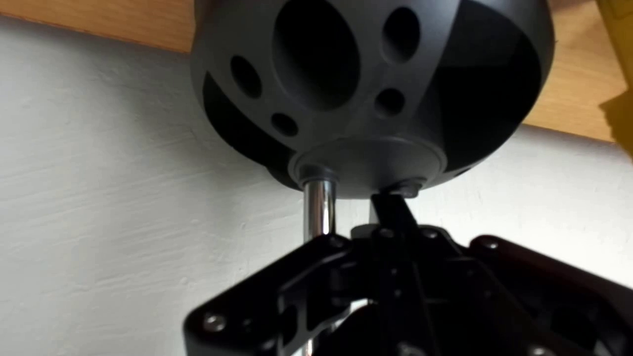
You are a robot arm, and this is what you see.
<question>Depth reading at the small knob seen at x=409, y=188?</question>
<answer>The small knob seen at x=409, y=188 has a depth from the camera of 6.5 in.</answer>
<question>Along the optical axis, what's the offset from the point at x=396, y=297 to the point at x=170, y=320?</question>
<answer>The point at x=170, y=320 sits deeper in the scene than the point at x=396, y=297, by 4.4 in.</answer>
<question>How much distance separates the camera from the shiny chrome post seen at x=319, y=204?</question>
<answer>From the look of it, the shiny chrome post seen at x=319, y=204 is 6.0 in from the camera.</answer>
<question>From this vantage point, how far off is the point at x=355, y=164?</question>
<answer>Seen from the camera, the point at x=355, y=164 lies at a depth of 5.9 in.</answer>
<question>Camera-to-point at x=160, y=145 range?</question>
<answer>The range from the camera to the point at x=160, y=145 is 9.1 in.</answer>
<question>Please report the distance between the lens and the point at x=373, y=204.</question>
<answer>In camera coordinates, the point at x=373, y=204 has a depth of 6.2 in.</answer>
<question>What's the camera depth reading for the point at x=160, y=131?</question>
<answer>In camera coordinates, the point at x=160, y=131 has a depth of 9.3 in.</answer>
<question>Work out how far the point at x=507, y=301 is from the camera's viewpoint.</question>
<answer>Looking through the camera, the point at x=507, y=301 is about 3.4 in away.</answer>
